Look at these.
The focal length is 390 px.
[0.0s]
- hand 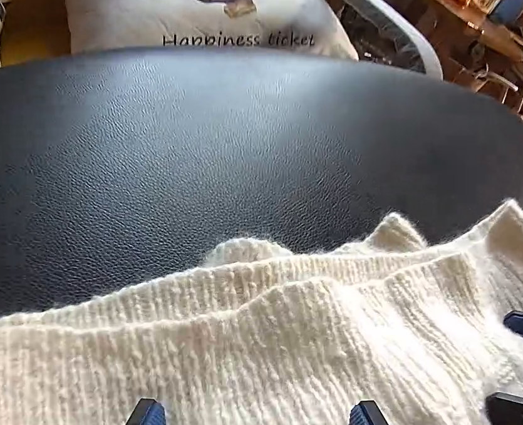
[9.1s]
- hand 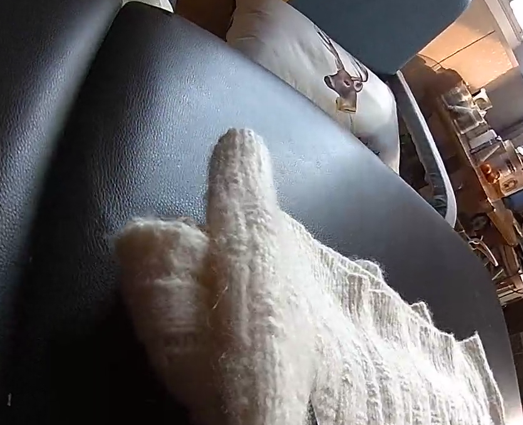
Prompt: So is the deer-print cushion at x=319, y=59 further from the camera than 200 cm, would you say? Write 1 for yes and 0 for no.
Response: 0

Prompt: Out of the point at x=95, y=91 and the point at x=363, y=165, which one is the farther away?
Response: point at x=363, y=165

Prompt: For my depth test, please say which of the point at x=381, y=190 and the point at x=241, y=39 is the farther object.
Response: point at x=241, y=39

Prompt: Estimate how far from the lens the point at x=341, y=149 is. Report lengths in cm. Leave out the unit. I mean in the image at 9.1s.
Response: 41.7

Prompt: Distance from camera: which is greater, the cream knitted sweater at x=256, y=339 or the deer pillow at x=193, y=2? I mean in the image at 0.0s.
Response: deer pillow

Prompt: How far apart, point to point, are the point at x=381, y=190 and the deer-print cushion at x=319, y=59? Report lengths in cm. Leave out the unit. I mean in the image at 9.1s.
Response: 40.4

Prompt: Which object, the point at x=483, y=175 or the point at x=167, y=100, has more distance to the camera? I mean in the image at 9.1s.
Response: point at x=483, y=175

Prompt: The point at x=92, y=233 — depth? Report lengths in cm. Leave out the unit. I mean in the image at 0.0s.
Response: 17.1

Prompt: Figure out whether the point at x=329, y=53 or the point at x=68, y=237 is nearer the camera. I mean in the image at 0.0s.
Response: point at x=68, y=237

